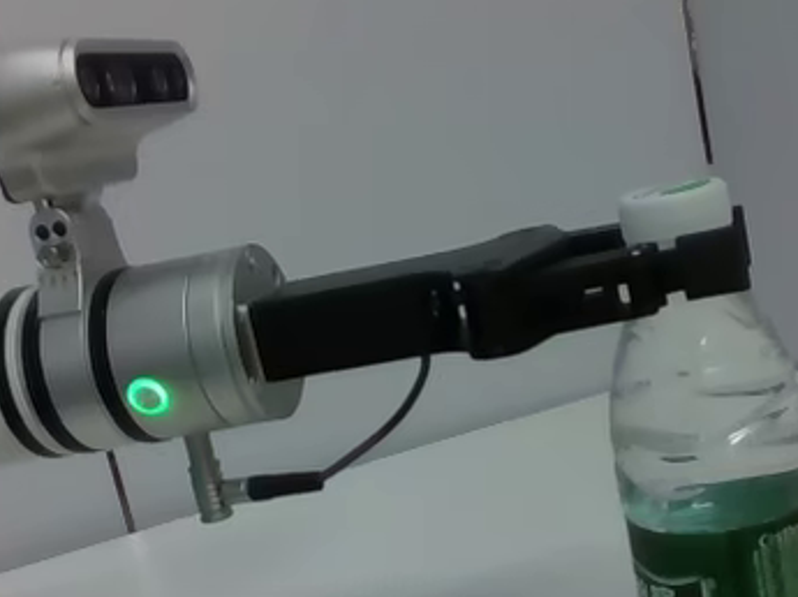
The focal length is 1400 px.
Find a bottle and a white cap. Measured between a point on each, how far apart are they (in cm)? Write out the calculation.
Bottle: pixel (725, 547), depth ≈ 40.3 cm
White cap: pixel (674, 207), depth ≈ 38.8 cm
Difference in the image plane ≈ 9.7 cm
Depth difference = 40.3 - 38.8 = 1.5 cm
Straight-line distance = √(difference in the image plane² + depth difference²) = √(9.7² + 1.5²) = 9.8 cm
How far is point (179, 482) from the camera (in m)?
0.831
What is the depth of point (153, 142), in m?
0.785
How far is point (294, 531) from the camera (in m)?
0.732
